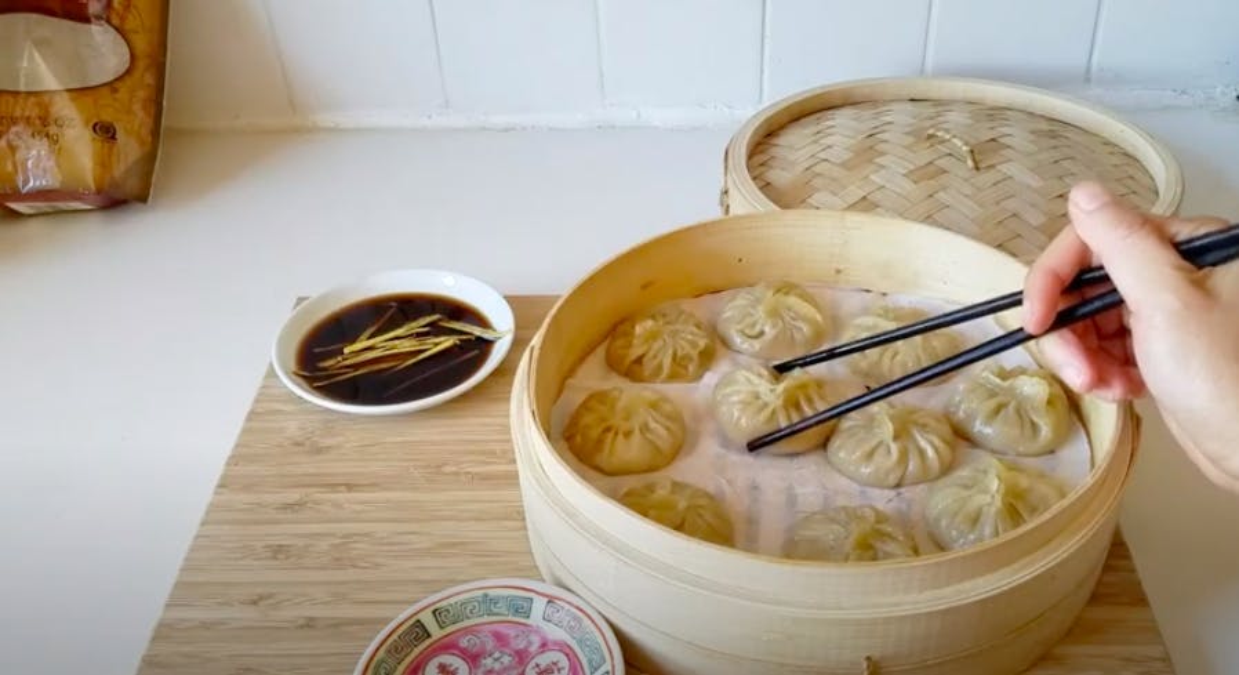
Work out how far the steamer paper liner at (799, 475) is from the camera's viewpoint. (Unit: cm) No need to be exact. Approximately 75 cm.
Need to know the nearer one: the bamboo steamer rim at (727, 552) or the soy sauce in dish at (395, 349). The bamboo steamer rim.
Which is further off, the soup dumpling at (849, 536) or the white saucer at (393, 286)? The white saucer.
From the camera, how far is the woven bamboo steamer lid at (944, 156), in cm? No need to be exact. Approximately 87 cm.
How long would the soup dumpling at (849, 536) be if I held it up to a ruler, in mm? Approximately 50 mm.
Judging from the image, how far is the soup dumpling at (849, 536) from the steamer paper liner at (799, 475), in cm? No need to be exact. Approximately 6 cm.
